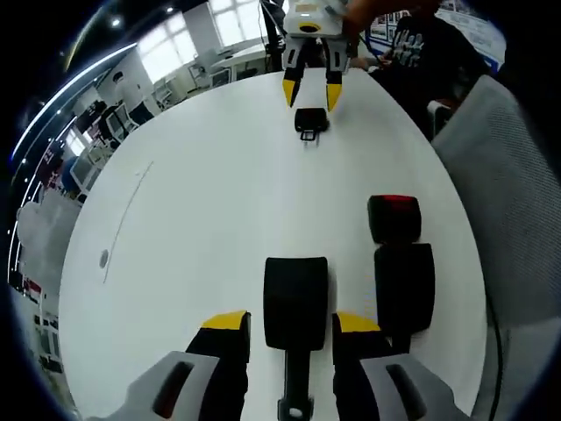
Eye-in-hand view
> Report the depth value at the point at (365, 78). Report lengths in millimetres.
379
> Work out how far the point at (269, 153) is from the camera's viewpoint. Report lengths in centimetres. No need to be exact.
26
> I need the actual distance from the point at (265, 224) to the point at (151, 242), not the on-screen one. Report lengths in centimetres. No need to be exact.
18
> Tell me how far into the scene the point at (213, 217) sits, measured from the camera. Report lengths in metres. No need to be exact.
0.22
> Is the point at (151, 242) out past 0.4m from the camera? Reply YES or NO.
NO
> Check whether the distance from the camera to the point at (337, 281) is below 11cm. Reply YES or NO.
NO
